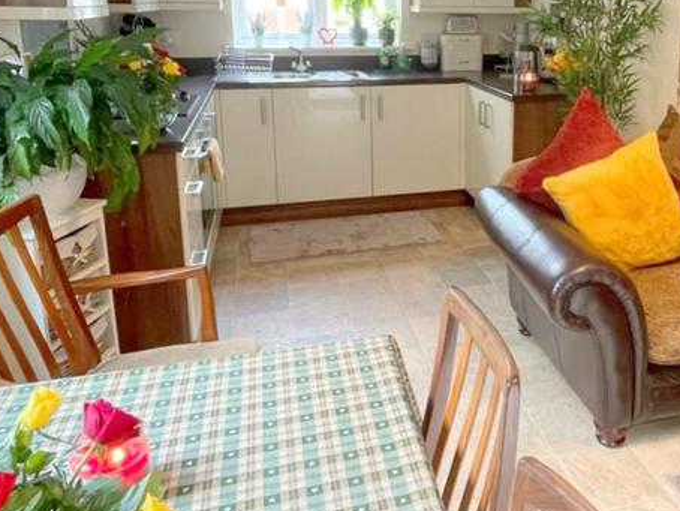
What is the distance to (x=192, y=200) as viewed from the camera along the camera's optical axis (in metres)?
2.86

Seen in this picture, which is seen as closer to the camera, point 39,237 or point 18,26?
point 39,237

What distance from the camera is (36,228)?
5.70 ft

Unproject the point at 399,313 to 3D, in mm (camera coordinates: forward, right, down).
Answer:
(2994, 299, 248)

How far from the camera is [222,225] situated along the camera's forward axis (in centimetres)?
429

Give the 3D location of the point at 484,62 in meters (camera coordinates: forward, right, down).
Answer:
(4.49, 1.10, -1.48)

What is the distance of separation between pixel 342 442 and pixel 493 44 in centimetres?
406

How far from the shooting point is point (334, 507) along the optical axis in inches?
37.6

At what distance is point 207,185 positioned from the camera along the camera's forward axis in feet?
11.6

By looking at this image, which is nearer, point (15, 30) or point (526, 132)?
point (15, 30)

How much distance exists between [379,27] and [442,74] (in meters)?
0.68

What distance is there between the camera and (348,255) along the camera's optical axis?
12.2ft

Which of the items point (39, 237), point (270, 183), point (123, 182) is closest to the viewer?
point (39, 237)

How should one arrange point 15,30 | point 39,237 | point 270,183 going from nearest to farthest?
point 39,237 < point 15,30 < point 270,183

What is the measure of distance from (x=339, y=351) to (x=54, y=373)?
0.82 m

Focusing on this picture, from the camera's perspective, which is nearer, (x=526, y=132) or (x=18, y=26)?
(x=18, y=26)

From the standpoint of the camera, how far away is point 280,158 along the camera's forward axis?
4131 mm

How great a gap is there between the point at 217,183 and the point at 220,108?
51cm

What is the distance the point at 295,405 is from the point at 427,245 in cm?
267

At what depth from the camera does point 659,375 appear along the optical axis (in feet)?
6.24

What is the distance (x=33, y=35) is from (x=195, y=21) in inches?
60.1

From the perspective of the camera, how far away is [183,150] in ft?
8.49

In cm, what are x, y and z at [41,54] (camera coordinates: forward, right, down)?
(199, -85, -61)
